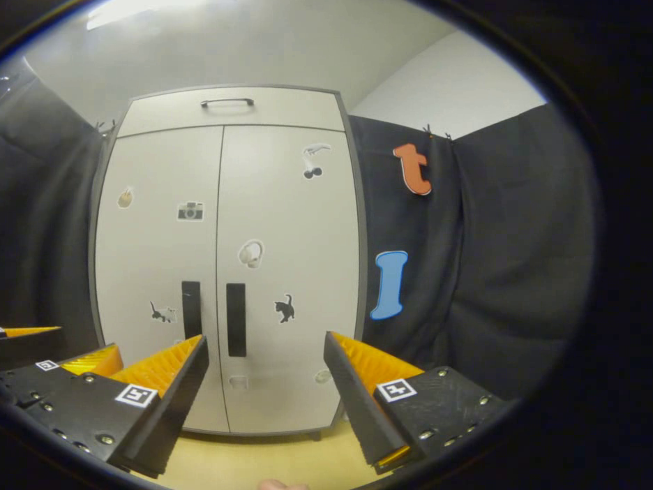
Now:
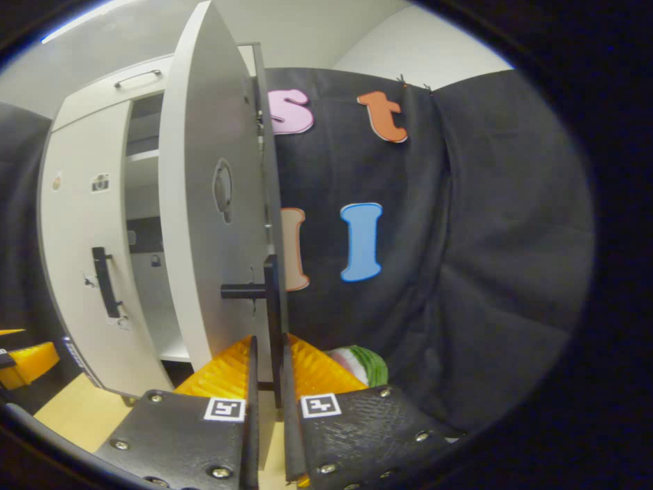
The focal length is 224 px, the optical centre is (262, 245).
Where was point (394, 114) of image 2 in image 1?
[422, 166]
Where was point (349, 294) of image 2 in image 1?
[375, 330]
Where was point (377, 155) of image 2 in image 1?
[407, 206]
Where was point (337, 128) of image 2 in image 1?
[374, 180]
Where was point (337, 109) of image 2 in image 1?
[375, 161]
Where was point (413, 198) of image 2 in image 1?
[432, 246]
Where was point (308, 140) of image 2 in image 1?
hidden
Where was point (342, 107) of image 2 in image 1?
[379, 159]
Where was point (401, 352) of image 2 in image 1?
hidden
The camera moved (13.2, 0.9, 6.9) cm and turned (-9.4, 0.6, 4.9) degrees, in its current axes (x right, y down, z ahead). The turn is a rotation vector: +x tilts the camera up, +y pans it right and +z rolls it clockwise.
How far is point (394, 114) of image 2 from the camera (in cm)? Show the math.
Same point in image 1: (422, 166)
Lens distortion: too large to triangulate
Depth ≈ 50.2 cm
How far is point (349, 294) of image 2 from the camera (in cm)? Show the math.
Same point in image 1: (375, 330)
Lens distortion: too large to triangulate
Depth ≈ 61.6 cm
